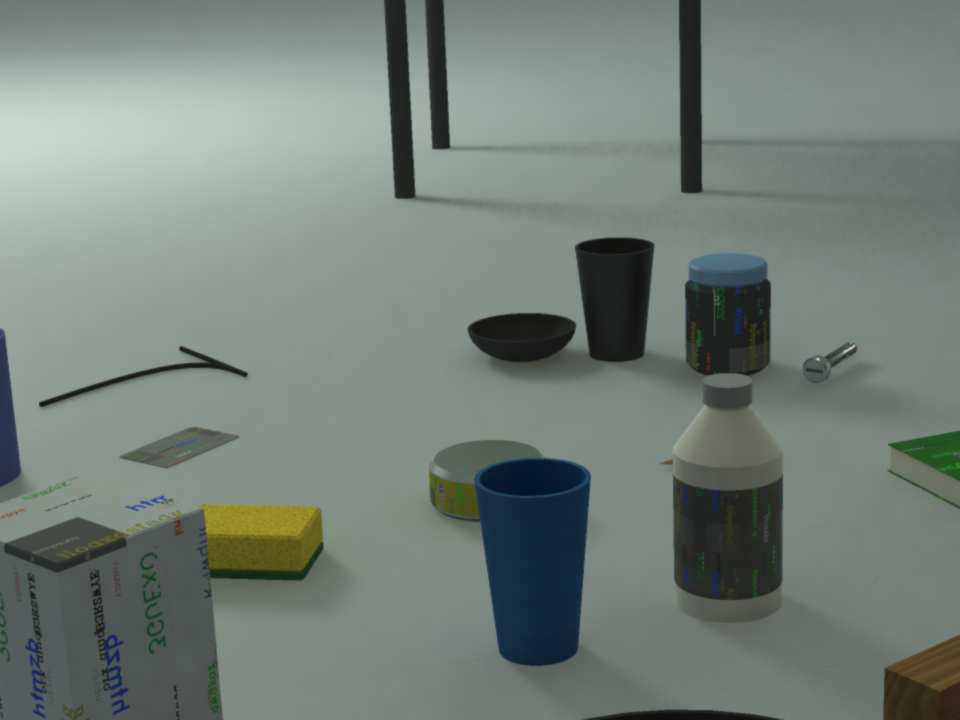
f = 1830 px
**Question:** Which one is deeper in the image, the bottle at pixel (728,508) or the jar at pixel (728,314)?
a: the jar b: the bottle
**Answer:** a

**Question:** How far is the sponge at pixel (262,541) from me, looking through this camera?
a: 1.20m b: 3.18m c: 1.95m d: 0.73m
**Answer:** a

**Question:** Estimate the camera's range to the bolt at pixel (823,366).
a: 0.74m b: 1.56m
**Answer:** b

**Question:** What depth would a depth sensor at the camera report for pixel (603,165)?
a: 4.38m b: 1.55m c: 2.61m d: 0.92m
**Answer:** c

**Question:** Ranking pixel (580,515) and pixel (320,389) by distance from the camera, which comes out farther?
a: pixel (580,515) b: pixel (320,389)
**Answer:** b

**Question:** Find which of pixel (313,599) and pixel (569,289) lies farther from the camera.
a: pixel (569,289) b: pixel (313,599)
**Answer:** a

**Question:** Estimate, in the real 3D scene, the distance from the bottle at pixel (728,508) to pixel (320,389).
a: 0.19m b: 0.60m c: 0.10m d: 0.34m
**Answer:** b

